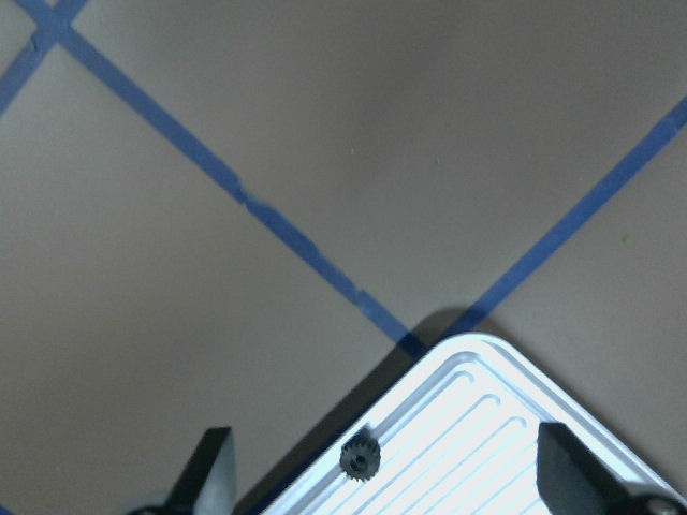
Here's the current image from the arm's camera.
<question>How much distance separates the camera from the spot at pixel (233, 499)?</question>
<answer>147 mm</answer>
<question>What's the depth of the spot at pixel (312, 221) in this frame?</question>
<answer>246 mm</answer>
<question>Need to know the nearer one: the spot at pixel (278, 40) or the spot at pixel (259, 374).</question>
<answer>the spot at pixel (278, 40)</answer>
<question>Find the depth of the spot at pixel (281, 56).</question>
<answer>228 mm</answer>
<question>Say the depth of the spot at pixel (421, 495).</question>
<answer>278 mm</answer>
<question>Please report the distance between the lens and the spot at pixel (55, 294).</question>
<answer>257 mm</answer>
